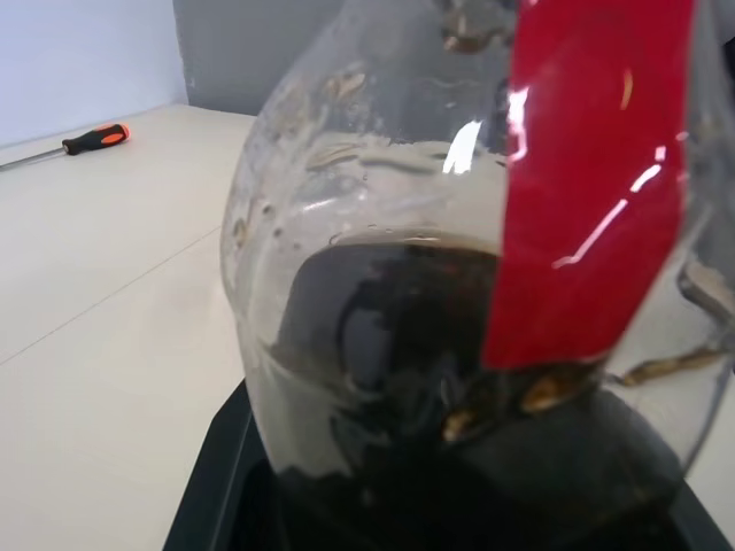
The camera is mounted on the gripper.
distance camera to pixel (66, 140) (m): 0.57
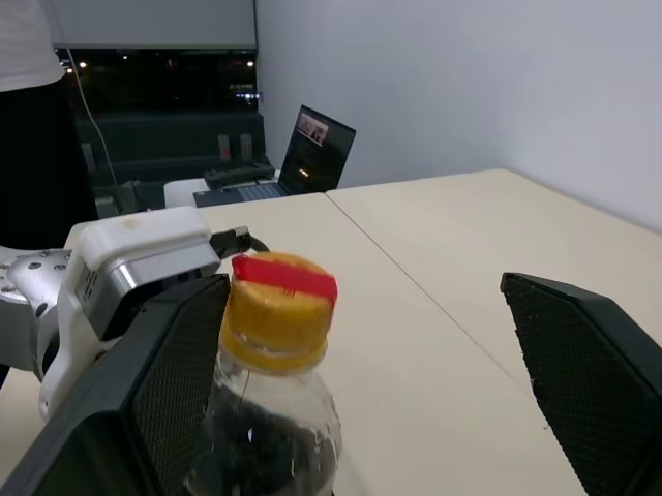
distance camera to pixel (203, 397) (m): 0.08
